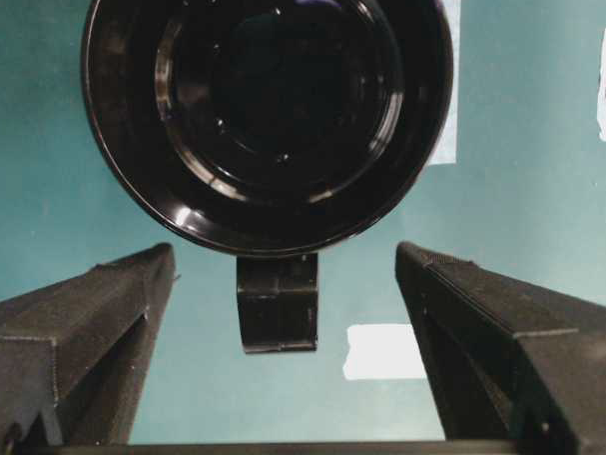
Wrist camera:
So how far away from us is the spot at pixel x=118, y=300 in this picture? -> About 0.114 m.
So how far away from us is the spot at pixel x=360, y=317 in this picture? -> About 0.199 m.
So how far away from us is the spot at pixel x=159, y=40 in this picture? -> About 0.152 m.
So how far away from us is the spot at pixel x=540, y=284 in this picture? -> About 0.196 m.
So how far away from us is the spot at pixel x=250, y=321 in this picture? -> About 0.131 m.
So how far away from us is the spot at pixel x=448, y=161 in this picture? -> About 0.190 m.
